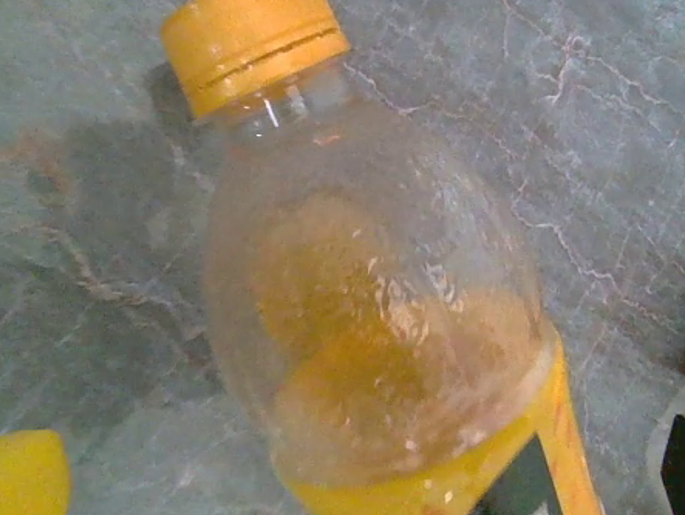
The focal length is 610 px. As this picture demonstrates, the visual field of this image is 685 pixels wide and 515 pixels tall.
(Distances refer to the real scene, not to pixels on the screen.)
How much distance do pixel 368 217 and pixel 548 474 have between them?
0.180ft

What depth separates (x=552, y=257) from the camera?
0.579 ft

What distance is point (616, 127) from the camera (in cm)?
17.9

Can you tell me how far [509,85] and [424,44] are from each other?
2.8 centimetres

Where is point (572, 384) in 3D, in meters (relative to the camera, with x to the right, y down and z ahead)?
(0.070, 0.038, 0.185)

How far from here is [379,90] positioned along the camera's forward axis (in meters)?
0.150

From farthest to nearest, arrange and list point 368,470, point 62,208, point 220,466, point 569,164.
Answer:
1. point 569,164
2. point 220,466
3. point 62,208
4. point 368,470

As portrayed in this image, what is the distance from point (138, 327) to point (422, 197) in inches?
2.89

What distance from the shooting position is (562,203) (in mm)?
175

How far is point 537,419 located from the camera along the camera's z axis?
10.5cm

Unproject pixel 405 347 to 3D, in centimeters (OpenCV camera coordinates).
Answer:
(1.1, 1.5, 10.2)

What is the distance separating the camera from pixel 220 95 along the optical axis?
0.323 feet

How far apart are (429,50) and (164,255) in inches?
3.29

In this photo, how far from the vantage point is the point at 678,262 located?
0.639 ft

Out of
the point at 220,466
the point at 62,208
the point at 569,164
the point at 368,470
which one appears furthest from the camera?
the point at 569,164

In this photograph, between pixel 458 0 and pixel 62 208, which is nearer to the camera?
pixel 62 208

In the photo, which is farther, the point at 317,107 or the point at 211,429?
the point at 211,429

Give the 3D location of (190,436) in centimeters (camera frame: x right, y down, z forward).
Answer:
(-3.6, 4.2, 14.6)

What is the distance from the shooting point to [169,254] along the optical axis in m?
0.138

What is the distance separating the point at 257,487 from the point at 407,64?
0.113 meters

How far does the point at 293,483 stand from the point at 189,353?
44mm

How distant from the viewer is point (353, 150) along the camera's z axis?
0.106 metres
